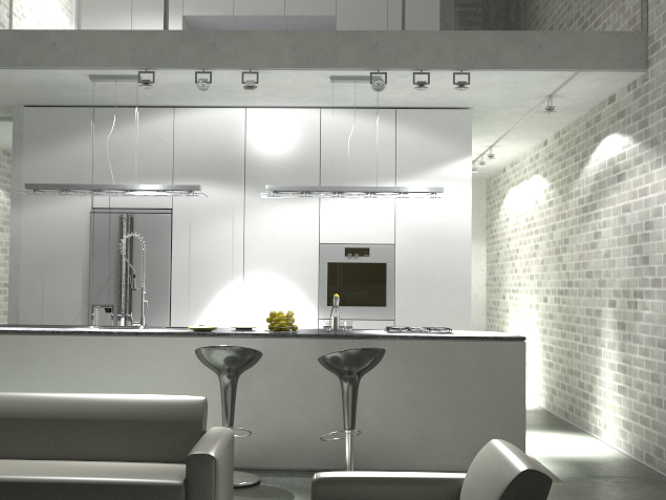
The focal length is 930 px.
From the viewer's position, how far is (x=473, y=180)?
1437 centimetres

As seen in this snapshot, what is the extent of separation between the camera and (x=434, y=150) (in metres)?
8.66

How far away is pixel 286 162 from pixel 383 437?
3.03 meters

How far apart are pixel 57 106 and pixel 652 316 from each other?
18.3ft

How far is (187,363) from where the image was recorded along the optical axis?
6.67 meters

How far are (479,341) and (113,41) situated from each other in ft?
11.8

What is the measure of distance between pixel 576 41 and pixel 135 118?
4001mm

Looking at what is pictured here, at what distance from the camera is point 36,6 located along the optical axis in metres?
11.7

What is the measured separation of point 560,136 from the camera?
9835 mm

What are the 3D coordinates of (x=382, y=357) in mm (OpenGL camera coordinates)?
(325, -717, -6188)

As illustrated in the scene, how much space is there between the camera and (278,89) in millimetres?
7931

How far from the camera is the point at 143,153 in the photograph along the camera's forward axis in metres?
8.64

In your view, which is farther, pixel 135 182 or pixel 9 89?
pixel 135 182

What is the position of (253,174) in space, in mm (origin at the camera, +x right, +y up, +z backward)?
(-743, 703, -8635)

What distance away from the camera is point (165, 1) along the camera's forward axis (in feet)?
23.6

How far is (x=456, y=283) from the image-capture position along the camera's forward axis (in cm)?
861

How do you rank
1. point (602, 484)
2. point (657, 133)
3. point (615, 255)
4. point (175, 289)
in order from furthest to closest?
point (175, 289)
point (615, 255)
point (657, 133)
point (602, 484)

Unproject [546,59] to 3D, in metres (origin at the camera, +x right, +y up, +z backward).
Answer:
(1.63, 1.46, -7.18)

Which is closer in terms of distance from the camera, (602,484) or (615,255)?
(602,484)

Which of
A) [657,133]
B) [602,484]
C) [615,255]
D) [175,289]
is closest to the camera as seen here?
[602,484]

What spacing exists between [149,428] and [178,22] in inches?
274

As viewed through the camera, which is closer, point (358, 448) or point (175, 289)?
point (358, 448)

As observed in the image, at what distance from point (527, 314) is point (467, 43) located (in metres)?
5.00
